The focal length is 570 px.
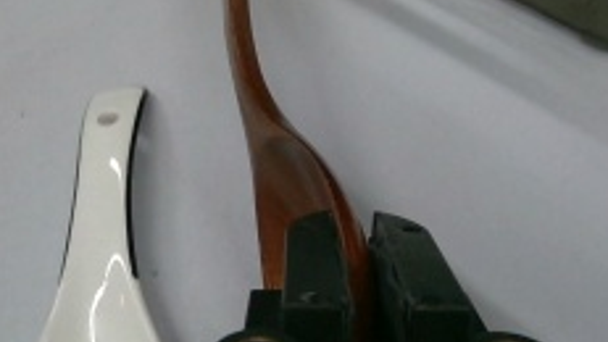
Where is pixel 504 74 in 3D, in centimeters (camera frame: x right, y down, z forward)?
(5.9, -2.8, 17.2)

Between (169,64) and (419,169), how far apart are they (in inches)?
3.34

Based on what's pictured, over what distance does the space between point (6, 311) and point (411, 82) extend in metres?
0.13

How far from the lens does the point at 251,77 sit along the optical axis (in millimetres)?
154

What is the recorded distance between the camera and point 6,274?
14.4cm

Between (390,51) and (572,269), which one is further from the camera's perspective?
(390,51)

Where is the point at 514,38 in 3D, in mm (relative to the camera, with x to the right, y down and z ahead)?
(65, -41, 181)

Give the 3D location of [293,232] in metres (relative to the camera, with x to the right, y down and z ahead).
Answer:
(-0.002, 0.010, 0.092)

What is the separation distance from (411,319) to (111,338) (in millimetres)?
84

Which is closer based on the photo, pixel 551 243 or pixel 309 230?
pixel 309 230

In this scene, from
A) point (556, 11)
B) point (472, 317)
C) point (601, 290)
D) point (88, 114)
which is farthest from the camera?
point (556, 11)

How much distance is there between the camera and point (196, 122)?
169mm

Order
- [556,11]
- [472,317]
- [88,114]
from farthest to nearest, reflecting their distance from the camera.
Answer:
[556,11]
[88,114]
[472,317]

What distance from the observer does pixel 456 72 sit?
0.17 metres

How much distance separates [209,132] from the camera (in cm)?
16.7

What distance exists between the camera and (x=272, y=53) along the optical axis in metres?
0.18

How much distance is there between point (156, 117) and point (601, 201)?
0.12m

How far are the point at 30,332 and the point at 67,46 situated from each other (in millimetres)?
97

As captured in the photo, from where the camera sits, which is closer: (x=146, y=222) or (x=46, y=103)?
(x=146, y=222)

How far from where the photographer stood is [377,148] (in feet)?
0.52

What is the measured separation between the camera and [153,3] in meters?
0.20

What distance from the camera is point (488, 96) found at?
16.8cm

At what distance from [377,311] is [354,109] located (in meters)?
0.09
